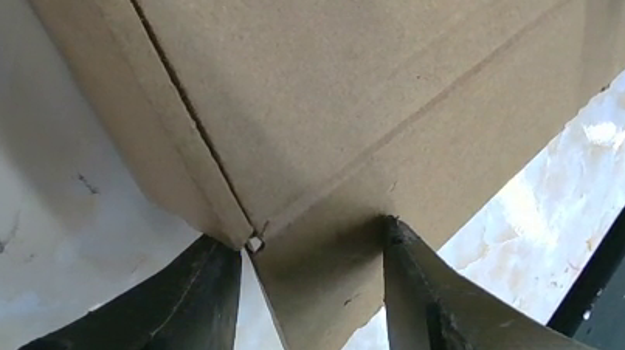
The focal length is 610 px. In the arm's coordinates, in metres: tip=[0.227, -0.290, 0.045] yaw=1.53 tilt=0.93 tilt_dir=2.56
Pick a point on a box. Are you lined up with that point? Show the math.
Box: pixel (326, 3)
Where the gripper would land if lowered vertically: (309, 236)
Error right in the image ~ -0.012 m (measured in the arm's xy plane; from this camera angle, the point appears right of the landing spot)
Error up in the image ~ 0.053 m
Image right, in the arm's axes = (cos(yaw), sin(yaw)) = (cos(1.53), sin(1.53)) = (0.041, 0.999)
Image up, in the arm's axes = (-sin(yaw), cos(yaw)) = (-0.999, 0.041)
Move = error right * image right + error up * image up = -0.012 * (0.041, 0.999) + 0.053 * (-0.999, 0.041) = (-0.053, -0.010) m
New position = tip + move = (0.227, -0.290) + (-0.053, -0.010) = (0.174, -0.300) m
Distance to move = sqrt((-0.053)**2 + (-0.010)**2) = 0.054 m
Lined up (within 0.02 m)? 0.054 >= 0.02, so no
